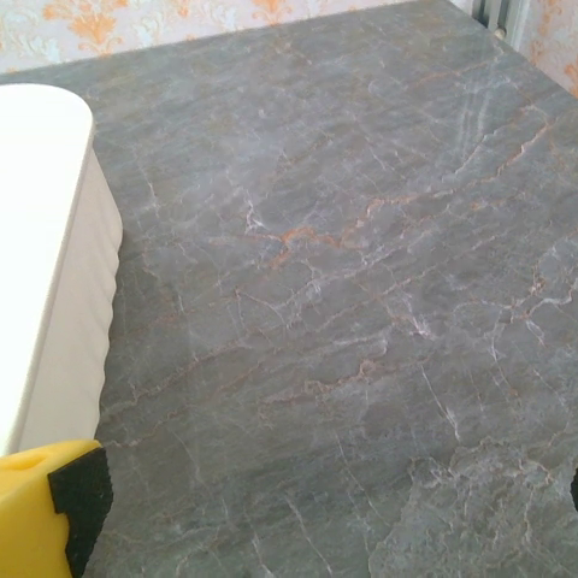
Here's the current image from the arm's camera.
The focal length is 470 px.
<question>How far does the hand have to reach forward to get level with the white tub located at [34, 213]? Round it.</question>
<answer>~8 centimeters</answer>
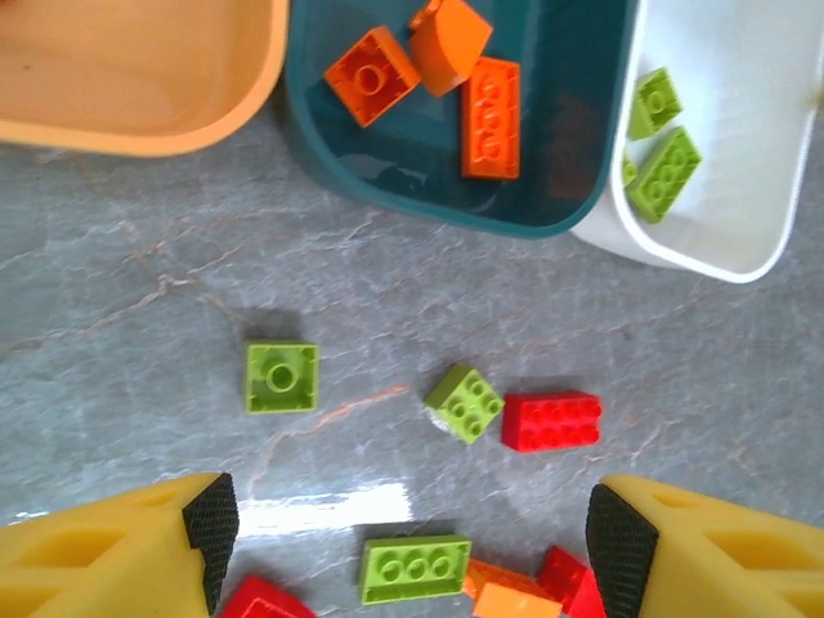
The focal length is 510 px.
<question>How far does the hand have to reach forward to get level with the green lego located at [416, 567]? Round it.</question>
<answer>~13 centimeters</answer>
